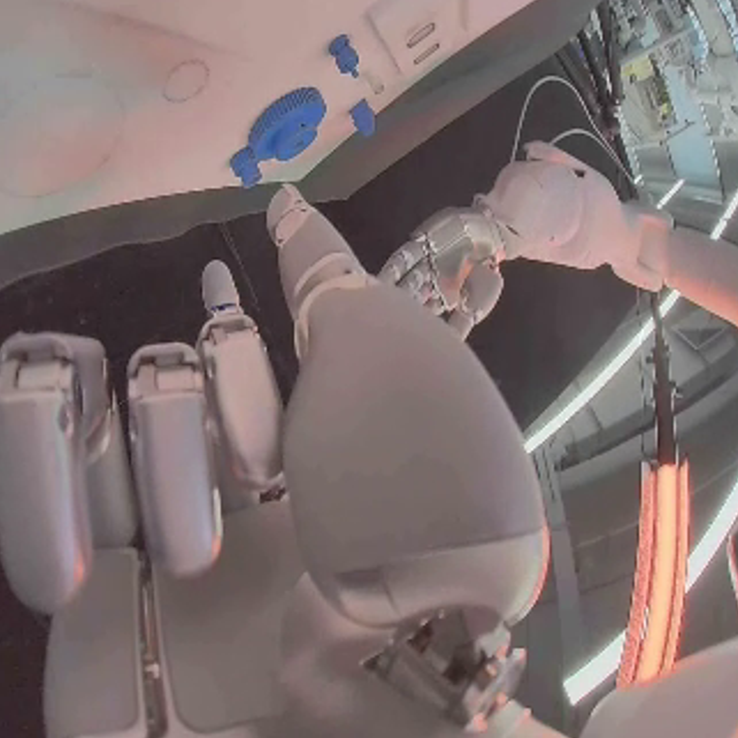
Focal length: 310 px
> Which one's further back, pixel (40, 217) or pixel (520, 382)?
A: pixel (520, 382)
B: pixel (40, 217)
A
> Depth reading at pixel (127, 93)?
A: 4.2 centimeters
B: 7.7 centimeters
B
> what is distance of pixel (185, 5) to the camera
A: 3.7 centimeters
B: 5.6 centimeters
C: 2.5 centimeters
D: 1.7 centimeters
B
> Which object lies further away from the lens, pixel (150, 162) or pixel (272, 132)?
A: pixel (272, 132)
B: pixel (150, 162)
A
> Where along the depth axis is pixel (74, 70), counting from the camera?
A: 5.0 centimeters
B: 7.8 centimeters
A
